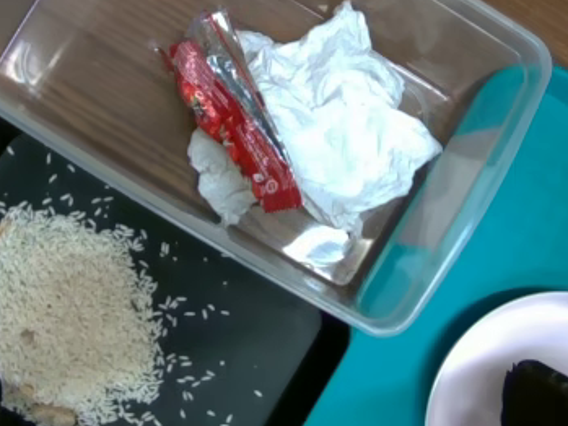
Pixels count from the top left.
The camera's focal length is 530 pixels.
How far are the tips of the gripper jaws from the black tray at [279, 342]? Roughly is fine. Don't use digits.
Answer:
Eleven inches.
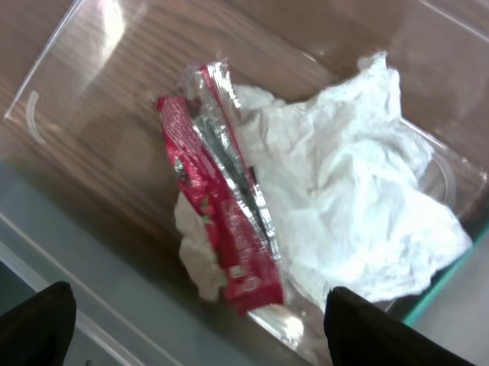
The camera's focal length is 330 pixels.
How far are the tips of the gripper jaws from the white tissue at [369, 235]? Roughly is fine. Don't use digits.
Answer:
Five inches.
